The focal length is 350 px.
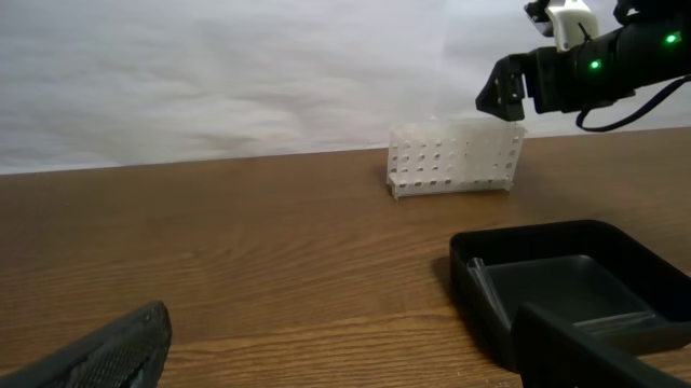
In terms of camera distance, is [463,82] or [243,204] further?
[463,82]

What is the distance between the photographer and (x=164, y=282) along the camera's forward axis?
353 mm

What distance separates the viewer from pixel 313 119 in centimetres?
61.0

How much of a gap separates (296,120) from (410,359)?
44.1cm

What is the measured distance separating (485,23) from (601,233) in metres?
0.39

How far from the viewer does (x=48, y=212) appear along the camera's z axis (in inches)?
18.38

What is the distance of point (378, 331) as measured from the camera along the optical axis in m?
0.30

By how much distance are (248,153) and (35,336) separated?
1.290 feet

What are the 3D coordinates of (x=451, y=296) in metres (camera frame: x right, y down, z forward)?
(0.108, 0.098, 0.335)

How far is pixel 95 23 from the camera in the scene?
48.7cm

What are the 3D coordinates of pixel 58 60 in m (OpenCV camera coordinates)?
(-0.407, -0.195, 0.502)

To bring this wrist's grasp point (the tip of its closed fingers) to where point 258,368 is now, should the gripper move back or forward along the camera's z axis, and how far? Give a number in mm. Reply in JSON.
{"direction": "forward", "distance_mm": 174}

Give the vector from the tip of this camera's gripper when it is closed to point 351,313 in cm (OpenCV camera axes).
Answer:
(1.1, 7.2, 22.1)

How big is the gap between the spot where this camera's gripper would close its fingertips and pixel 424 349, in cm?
21.9

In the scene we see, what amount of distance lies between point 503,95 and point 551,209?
196 mm

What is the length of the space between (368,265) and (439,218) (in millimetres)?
134

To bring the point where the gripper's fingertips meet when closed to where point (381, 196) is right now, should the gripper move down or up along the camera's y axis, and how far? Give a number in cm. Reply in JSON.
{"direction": "up", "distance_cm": 3.4}

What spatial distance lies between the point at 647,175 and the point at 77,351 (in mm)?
740

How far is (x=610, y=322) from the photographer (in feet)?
1.00

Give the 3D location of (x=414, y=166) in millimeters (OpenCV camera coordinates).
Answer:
(103, -40, 479)

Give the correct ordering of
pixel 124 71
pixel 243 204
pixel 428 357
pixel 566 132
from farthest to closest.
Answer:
pixel 566 132
pixel 124 71
pixel 243 204
pixel 428 357

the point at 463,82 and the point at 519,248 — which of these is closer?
the point at 519,248

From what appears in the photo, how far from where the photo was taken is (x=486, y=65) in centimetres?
61.2

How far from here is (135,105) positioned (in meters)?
0.55

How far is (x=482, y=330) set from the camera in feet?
0.97

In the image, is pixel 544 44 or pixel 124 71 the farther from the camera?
pixel 544 44

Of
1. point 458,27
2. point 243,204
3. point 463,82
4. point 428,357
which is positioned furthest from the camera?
point 463,82
